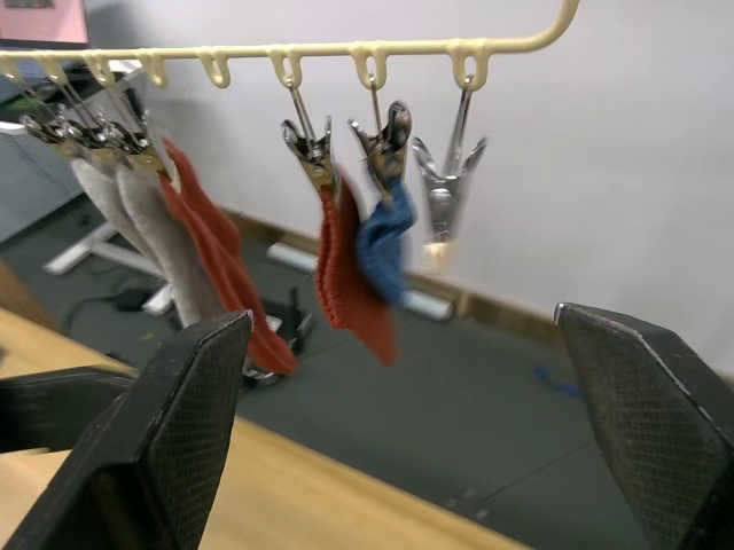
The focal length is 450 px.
Q: depth of the spot at column 223, row 429
A) 67.9 cm B) 16.7 cm C) 33.7 cm D) 8.3 cm
A: D)
Q: how far away is the spot at column 693, row 493 from the camera in this shot
A) 4.4 cm B) 3.0 cm C) 6.2 cm D) 2.1 cm
A: C)
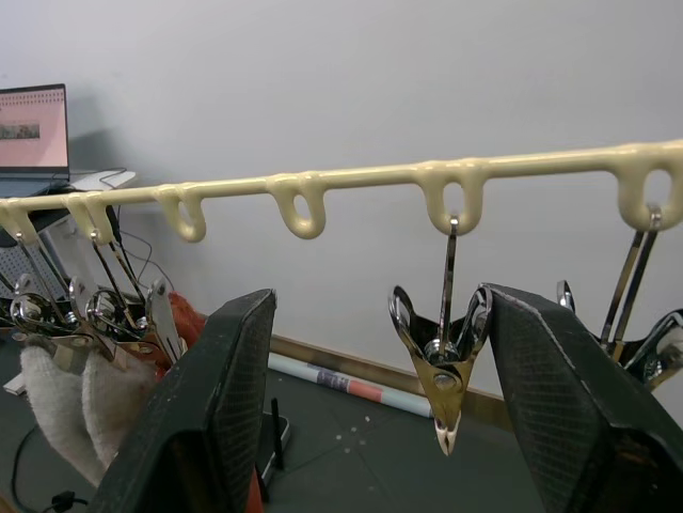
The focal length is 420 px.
Q: depth of the spot at column 241, row 484
A) 2.3 cm B) 7.5 cm C) 3.4 cm D) 5.1 cm
A: B)
Q: how far away is the spot at column 469, row 340 from the camera in this shot
A) 10.9 cm B) 5.7 cm
A: A)
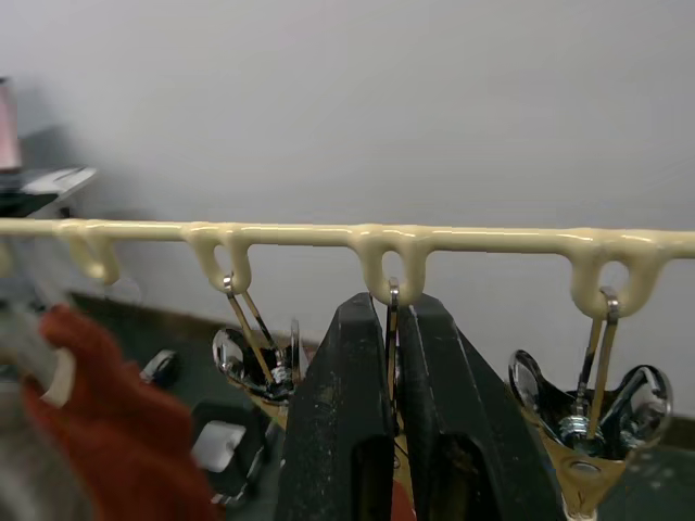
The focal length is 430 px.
Q: depth of the spot at column 639, row 259
A) 8.8 cm B) 4.6 cm
A: A)
Q: how far away is the spot at column 411, row 293 from the camera in this shot
A) 9.2 cm B) 5.5 cm
A: A)
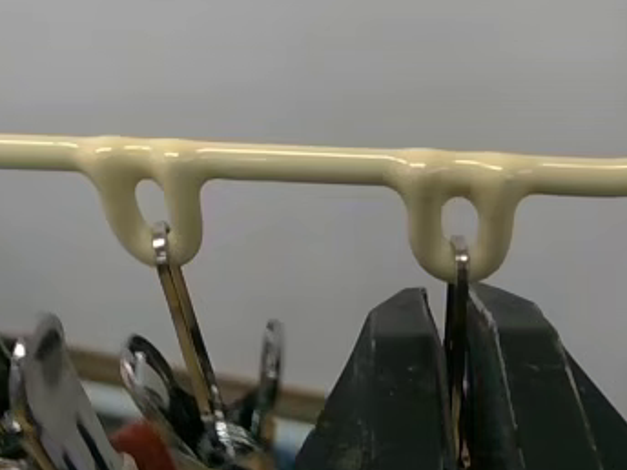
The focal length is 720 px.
Q: depth of the end clip at column 456, row 275
A) 10.0 cm B) 16.9 cm C) 48.0 cm D) 28.5 cm
A: A)
Q: how far away is the spot at column 15, row 144 from the camera in this shot
A) 4.0 cm B) 6.8 cm C) 11.7 cm
A: C)
